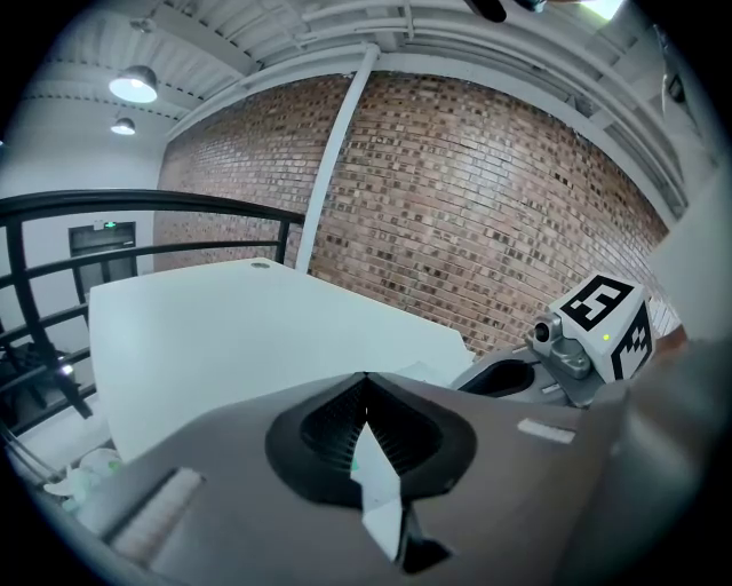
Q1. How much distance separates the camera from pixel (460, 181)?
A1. 36.3in.

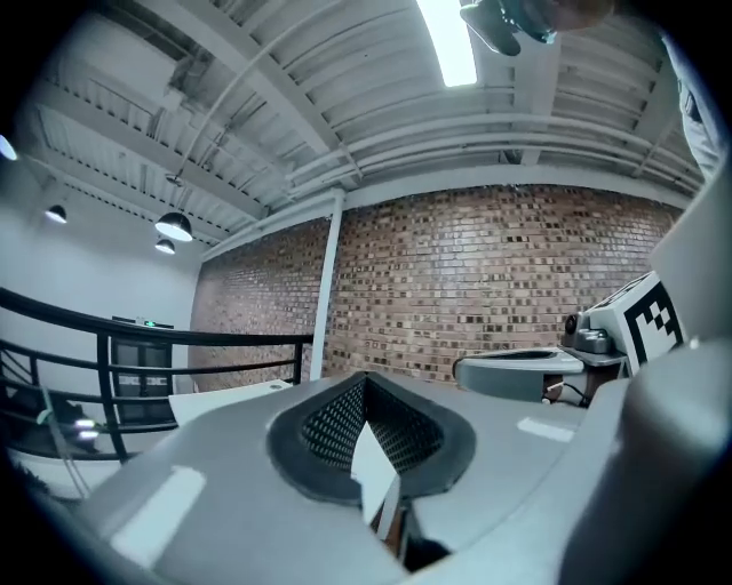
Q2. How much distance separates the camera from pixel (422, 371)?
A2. 46.5in.

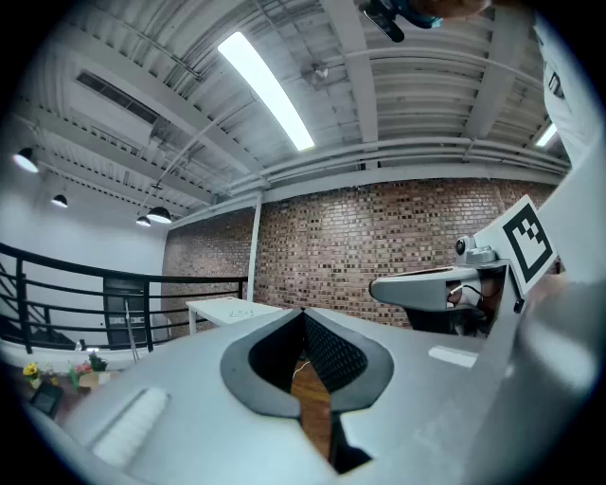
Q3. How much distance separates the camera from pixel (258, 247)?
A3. 98.8in.

